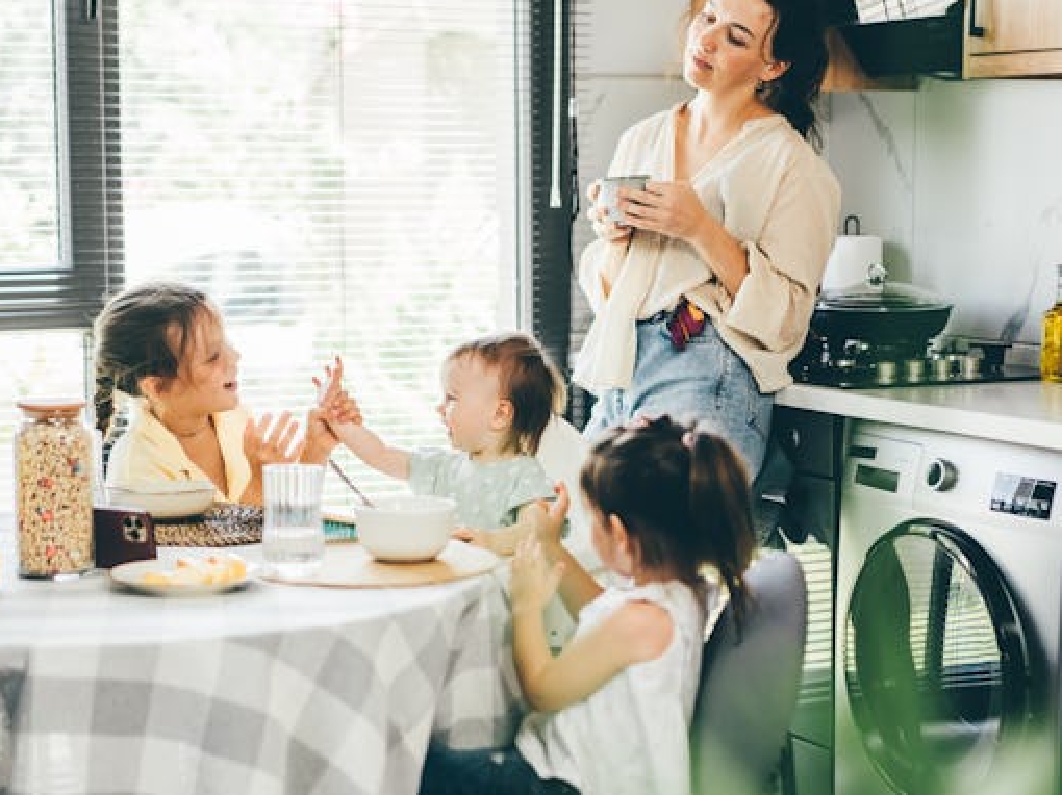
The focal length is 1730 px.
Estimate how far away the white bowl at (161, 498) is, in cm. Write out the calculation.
Opposite edges: (107, 502), (216, 498)
Actual span ~ 15.2 cm
Span in the image = sqrt((216 - 107)**2 + (502 - 498)**2) = 109 px
Depth = focal length * actual span / span in the image = 1730 * 15.2 / 109 = 241.2 cm
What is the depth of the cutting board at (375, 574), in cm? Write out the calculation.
Opposite edges: (263, 576), (494, 570)
Actual span ~ 28.4 cm
Span in the image = sqrt((494 - 263)**2 + (576 - 570)**2) = 231 px
Depth = focal length * actual span / span in the image = 1730 * 28.4 / 231 = 212.7 cm
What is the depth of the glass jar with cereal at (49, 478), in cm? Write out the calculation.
Opposite edges: (54, 400), (54, 579)
Actual span ~ 21.4 cm
Span in the image = 579 - 400 = 179 px
Depth = focal length * actual span / span in the image = 1730 * 21.4 / 179 = 206.8 cm
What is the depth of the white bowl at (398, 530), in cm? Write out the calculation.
Opposite edges: (356, 529), (451, 529)
Actual span ~ 11.9 cm
Span in the image = 451 - 356 = 95 px
Depth = focal length * actual span / span in the image = 1730 * 11.9 / 95 = 216.7 cm
